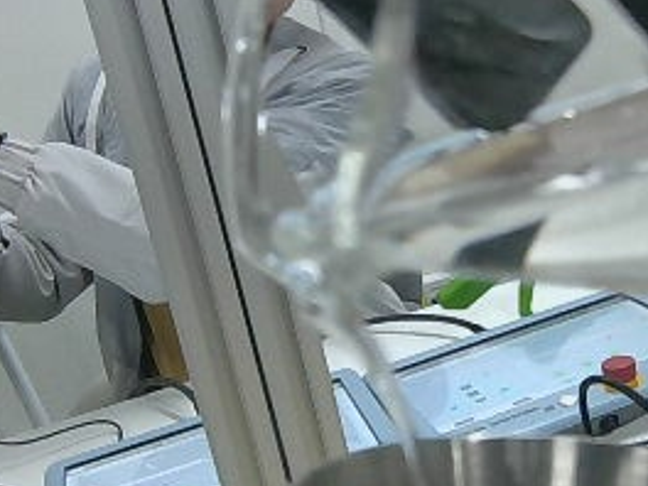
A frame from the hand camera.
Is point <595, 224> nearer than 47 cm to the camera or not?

Yes

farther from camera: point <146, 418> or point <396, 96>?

Point <146, 418>

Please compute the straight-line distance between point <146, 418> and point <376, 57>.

About 101.2 cm

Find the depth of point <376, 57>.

About 20.0 cm

